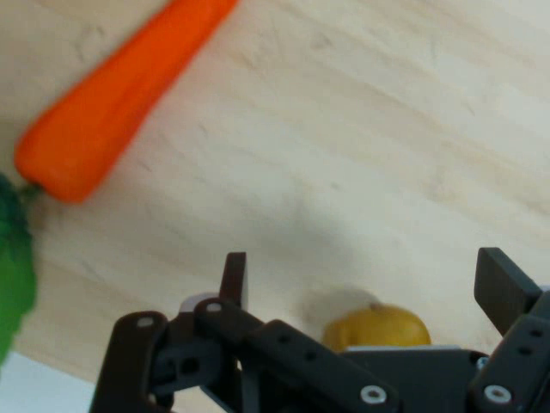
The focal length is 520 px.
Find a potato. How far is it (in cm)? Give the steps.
Pixel: (375, 327)
Edges: (324, 330), (423, 322)
Size in pixels = √((423 − 324)² + (330 − 322)²) = 99 px
Physical size ≈ 4.8 cm
Distance from the camera = focal length × physical size ÷ size in pixels = 520 × 4.8 ÷ 99 = 25.2 cm
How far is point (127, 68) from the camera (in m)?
0.254
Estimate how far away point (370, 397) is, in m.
0.093
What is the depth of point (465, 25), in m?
0.339
